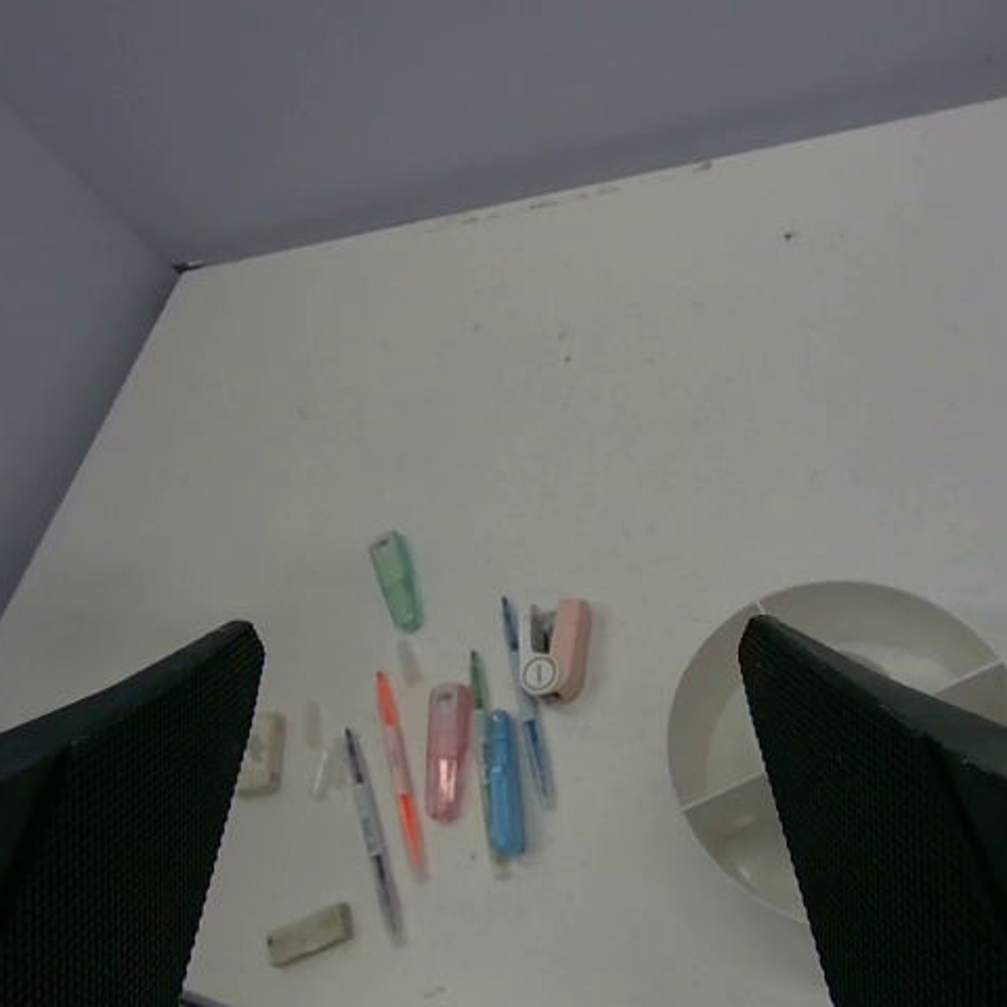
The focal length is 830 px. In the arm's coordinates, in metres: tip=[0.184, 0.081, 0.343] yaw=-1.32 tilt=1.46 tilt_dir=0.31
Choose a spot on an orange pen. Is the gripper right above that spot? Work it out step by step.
Orange pen: at (399, 775)
Going straight down, the gripper lands at: (808, 886)
Error right in the picture ≈ -0.239 m
Error up in the picture ≈ 0.081 m
Picture right, in the arm's axes = (cos(yaw), sin(yaw)) = (cos(-1.32), sin(-1.32)) = (0.248, -0.969)
Picture up, in the arm's axes = (-sin(yaw), cos(yaw)) = (0.969, 0.248)
Move = error right × picture right + error up × picture up = -0.239 × (0.248, -0.969) + 0.081 × (0.969, 0.248) = (0.019, 0.252) m
Goal = tip + move = (0.184, 0.081) + (0.019, 0.252) = (0.203, 0.333) m
Length of the move = √(0.019² + 0.252²) = 0.253 m
Lined up (within 0.02 m)? 0.253 ≥ 0.02, so no
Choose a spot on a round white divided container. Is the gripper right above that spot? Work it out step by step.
Round white divided container: at (898, 634)
Going straight down, the gripper lands at: (808, 886)
Error right in the picture ≈ 0.068 m
Error up in the picture ≈ 0.089 m
Picture right, in the arm's axes = (cos(yaw), sin(yaw)) = (cos(-1.32), sin(-1.32)) = (0.248, -0.969)
Picture up, in the arm's axes = (-sin(yaw), cos(yaw)) = (0.969, 0.248)
Move = error right × picture right + error up × picture up = 0.068 × (0.248, -0.969) + 0.089 × (0.969, 0.248) = (0.103, -0.044) m
Goal = tip + move = (0.184, 0.081) + (0.103, -0.044) = (0.287, 0.037) m
Length of the move = √(0.103² + (-0.044)²) = 0.112 m
Lined up (within 0.02 m)? 0.112 ≥ 0.02, so no
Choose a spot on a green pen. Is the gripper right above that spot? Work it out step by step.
Green pen: at (475, 661)
Going straight down, the gripper lands at: (808, 886)
Error right in the picture ≈ -0.187 m
Error up in the picture ≈ 0.150 m
Picture right, in the arm's axes = (cos(yaw), sin(yaw)) = (cos(-1.32), sin(-1.32)) = (0.248, -0.969)
Picture up, in the arm's axes = (-sin(yaw), cos(yaw)) = (0.969, 0.248)
Move = error right × picture right + error up × picture up = -0.187 × (0.248, -0.969) + 0.150 × (0.969, 0.248) = (0.099, 0.218) m
Goal = tip + move = (0.184, 0.081) + (0.099, 0.218) = (0.283, 0.299) m
Length of the move = √(0.099² + 0.218²) = 0.239 m
Lined up (within 0.02 m)? 0.239 ≥ 0.02, so no
